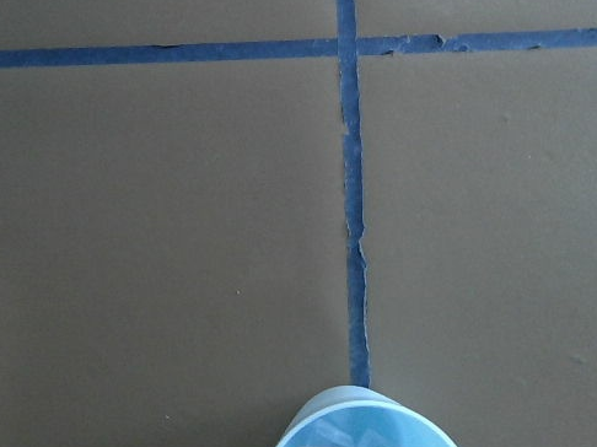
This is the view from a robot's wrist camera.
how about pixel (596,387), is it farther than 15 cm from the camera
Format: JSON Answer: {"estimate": true}
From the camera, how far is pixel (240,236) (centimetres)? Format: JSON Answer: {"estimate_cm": 28.9}
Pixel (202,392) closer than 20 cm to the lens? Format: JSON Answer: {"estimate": false}
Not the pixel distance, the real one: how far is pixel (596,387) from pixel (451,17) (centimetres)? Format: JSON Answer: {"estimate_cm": 20.0}
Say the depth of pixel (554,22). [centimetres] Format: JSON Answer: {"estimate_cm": 29.8}
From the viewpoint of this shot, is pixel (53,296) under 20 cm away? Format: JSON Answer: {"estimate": false}
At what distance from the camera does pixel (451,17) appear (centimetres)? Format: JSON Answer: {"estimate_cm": 29.9}
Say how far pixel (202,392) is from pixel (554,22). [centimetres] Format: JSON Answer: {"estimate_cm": 26.3}
